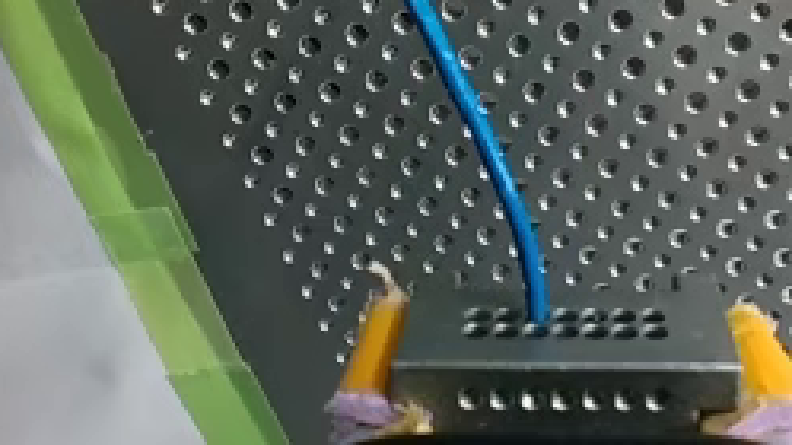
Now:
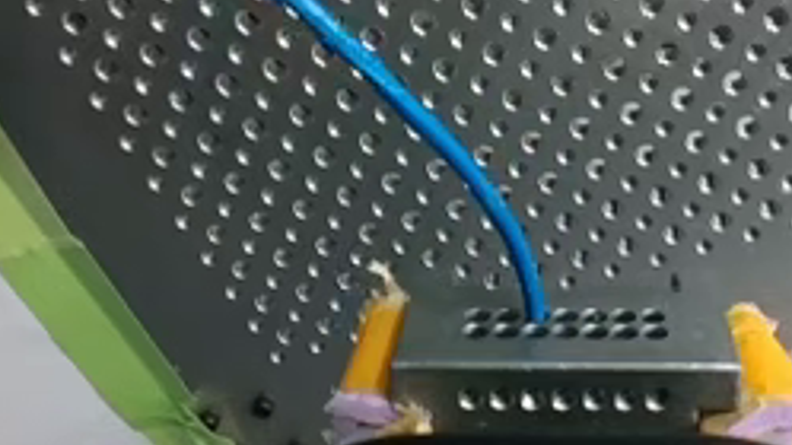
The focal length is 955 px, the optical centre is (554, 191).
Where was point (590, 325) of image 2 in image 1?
on the gripper
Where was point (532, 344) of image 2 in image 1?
on the gripper
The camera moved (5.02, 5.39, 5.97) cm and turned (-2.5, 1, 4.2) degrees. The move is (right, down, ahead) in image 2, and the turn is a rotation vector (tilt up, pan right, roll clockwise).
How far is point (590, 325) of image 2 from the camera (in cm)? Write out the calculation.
Match in image 1: it moves with the camera, so can't triangulate
Depth ≈ 11.7 cm
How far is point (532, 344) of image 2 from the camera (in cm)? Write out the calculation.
Match in image 1: it moves with the camera, so can't triangulate
Depth ≈ 11.4 cm
